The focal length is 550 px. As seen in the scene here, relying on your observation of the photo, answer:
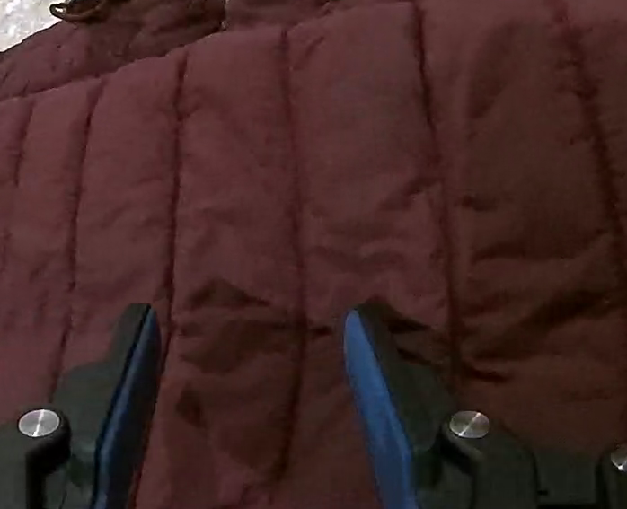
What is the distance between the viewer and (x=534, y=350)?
10.2 centimetres

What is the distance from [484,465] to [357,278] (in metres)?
0.054

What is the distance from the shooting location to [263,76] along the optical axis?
5.64 inches

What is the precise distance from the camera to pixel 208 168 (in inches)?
5.68

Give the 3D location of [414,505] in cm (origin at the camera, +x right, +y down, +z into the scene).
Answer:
(1.5, 3.5, 7.1)

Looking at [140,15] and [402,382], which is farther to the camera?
[140,15]

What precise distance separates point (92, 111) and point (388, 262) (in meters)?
0.121

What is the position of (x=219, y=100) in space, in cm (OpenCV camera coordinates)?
(-2.6, -4.3, 14.8)

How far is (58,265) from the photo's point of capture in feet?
0.530

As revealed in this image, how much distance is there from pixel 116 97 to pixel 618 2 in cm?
15.5

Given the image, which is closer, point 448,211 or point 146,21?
point 448,211

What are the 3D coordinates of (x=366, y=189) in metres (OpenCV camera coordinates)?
(0.012, -0.014, 0.121)

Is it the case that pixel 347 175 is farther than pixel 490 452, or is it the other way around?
pixel 347 175

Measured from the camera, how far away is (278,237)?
0.423ft

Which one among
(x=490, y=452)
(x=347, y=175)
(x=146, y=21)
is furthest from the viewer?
(x=146, y=21)

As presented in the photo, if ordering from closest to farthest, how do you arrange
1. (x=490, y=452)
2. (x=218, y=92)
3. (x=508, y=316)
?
(x=490, y=452), (x=508, y=316), (x=218, y=92)

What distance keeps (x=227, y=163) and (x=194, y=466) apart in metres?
0.077

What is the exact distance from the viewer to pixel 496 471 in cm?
7.1

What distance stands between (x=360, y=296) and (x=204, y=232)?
4.6 cm

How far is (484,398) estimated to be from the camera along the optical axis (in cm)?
10.5

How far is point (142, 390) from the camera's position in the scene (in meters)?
0.095

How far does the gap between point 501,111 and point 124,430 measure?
96mm

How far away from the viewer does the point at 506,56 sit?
113 millimetres
